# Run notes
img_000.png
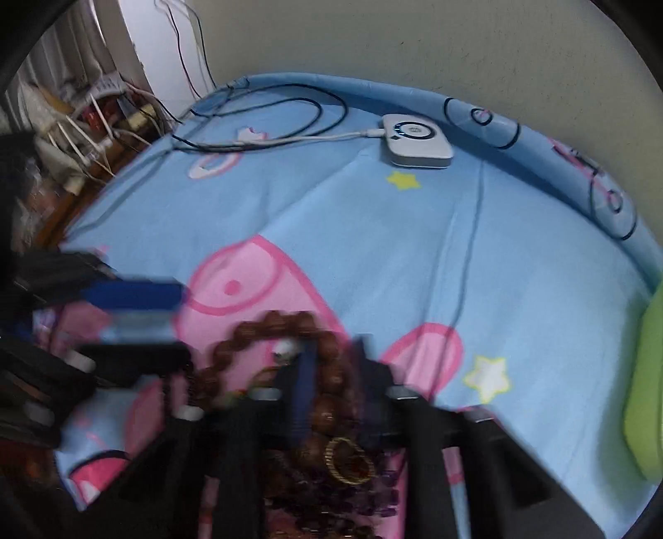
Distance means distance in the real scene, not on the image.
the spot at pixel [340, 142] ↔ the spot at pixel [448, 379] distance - 227 millimeters.
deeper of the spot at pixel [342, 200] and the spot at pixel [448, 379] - The spot at pixel [342, 200].
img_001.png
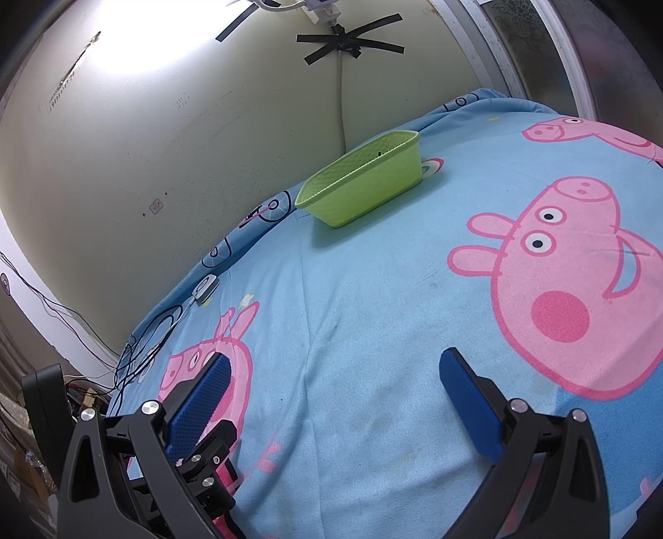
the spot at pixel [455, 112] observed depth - 356 millimeters.
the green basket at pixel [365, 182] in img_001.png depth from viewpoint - 259 millimeters.
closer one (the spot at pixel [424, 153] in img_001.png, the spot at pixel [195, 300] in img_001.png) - The spot at pixel [424, 153] in img_001.png.
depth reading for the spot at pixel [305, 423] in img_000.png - 70 millimeters.
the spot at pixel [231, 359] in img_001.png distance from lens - 238 millimeters.
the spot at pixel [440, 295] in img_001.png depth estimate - 148 millimeters.
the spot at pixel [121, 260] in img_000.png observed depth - 191 millimeters.
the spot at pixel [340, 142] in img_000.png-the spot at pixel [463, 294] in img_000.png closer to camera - The spot at pixel [463, 294] in img_000.png.
